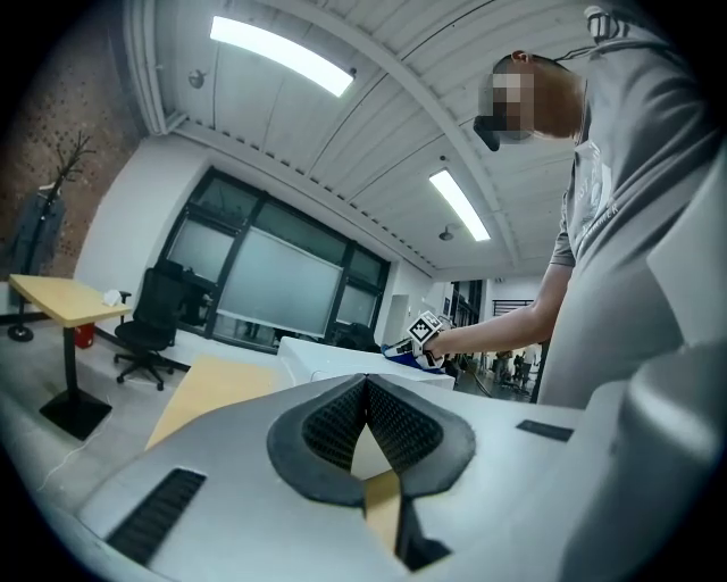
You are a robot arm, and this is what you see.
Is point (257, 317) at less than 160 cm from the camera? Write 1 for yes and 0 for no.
0
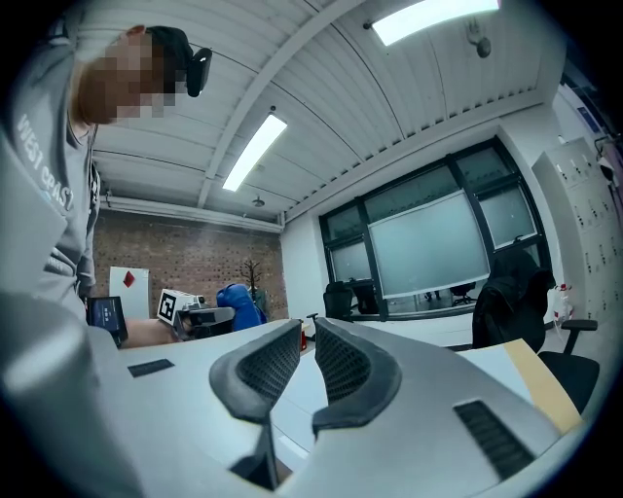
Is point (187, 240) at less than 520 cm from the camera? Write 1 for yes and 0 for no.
1
